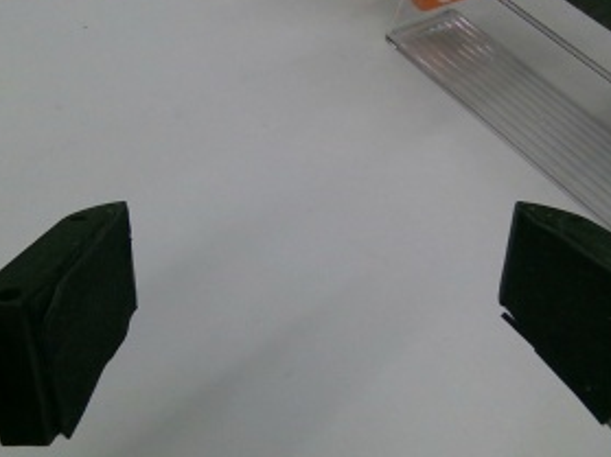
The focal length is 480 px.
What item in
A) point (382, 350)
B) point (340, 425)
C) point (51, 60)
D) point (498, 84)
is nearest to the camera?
point (340, 425)

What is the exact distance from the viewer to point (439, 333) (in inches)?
9.30

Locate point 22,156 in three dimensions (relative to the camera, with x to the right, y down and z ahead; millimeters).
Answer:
(-144, -37, 236)

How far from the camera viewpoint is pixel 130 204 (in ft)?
0.77

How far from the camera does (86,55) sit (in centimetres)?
28.5

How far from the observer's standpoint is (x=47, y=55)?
27.8cm

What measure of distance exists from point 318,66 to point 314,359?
0.682 feet

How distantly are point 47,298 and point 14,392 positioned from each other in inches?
0.57

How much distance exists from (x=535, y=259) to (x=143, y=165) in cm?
20.9

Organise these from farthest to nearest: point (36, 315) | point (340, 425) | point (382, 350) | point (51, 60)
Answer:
point (51, 60) > point (382, 350) > point (340, 425) > point (36, 315)

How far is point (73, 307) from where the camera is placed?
0.239 feet

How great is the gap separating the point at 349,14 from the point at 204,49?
0.13m

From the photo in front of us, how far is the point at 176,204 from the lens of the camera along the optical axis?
9.52 inches

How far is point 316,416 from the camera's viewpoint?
0.656 ft

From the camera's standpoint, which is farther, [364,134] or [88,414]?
[364,134]

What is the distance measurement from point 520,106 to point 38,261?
1.180 feet

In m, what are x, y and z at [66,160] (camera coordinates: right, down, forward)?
(-0.123, -0.035, 0.240)

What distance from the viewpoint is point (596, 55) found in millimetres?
430

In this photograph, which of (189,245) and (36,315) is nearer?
(36,315)

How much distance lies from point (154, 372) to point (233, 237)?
76mm

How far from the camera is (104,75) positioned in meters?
0.28

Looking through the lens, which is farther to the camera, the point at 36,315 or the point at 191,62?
the point at 191,62

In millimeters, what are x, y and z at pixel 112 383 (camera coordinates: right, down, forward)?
(-78, 63, 188)
